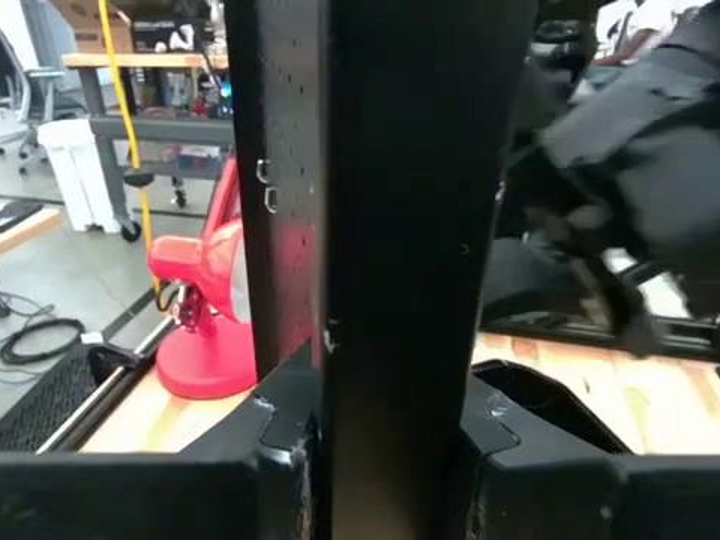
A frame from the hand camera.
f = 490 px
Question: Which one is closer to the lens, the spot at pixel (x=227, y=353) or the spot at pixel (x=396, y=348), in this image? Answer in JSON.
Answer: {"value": "spot at pixel (x=396, y=348)"}

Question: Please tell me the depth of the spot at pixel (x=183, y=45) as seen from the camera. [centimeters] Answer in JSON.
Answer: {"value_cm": 203.8}

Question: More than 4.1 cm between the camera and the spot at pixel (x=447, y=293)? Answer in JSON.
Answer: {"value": true}

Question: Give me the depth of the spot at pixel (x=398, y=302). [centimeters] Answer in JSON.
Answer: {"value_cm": 6.1}

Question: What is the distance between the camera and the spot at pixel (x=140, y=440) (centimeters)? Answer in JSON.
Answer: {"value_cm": 49.9}

